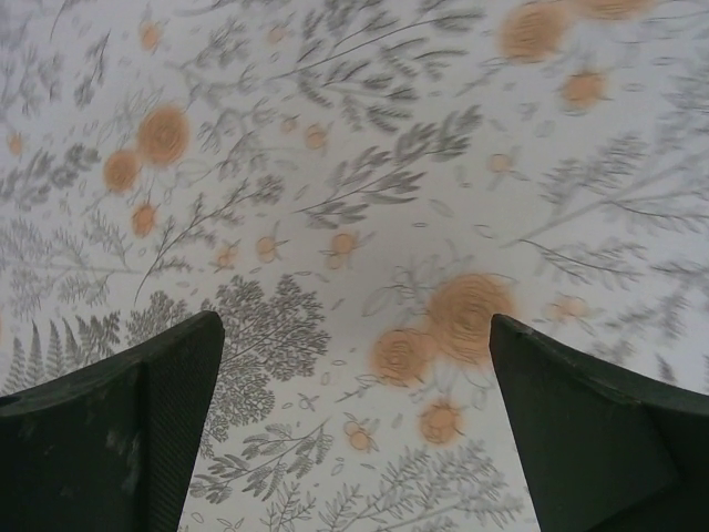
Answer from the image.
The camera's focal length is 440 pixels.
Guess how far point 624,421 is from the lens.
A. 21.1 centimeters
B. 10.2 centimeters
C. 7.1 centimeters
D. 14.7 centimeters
C.
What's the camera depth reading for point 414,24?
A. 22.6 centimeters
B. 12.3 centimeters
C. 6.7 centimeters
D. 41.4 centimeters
A.
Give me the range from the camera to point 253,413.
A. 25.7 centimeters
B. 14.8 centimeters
A.
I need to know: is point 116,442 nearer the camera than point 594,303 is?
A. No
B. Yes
B.
